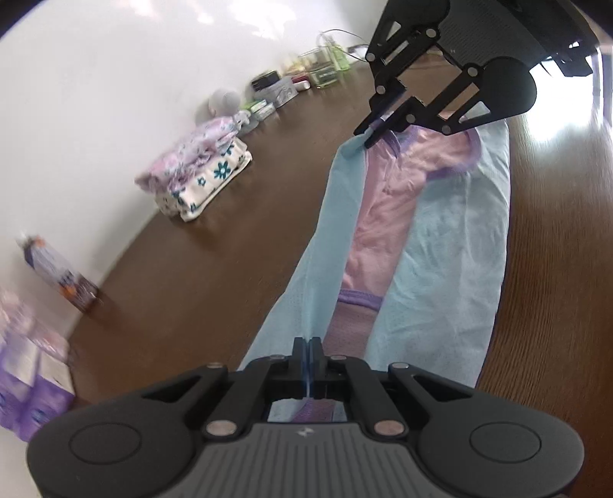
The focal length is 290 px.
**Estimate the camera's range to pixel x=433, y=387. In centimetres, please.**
7.7 cm

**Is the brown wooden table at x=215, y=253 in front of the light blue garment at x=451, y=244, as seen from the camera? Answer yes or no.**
no

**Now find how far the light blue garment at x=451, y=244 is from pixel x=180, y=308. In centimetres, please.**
28.3 cm

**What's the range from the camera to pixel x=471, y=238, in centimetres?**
19.5 cm

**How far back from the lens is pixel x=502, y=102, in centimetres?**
13.0 cm

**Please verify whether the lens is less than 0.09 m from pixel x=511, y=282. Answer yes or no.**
no

